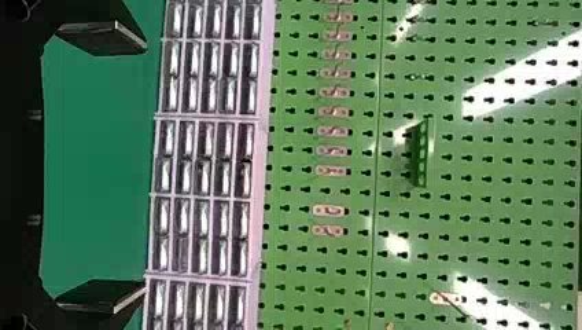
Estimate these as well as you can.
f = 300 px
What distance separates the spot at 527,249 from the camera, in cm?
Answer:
The camera is 71.1 centimetres from the spot at 527,249.
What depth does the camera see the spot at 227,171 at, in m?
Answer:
0.606 metres from the camera.
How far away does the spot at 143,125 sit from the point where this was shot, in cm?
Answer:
58.4 centimetres, roughly.
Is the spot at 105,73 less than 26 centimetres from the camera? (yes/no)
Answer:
No
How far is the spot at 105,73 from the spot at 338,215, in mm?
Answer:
Straight line: 566 millimetres.
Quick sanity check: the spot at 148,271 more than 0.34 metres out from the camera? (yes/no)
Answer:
Yes
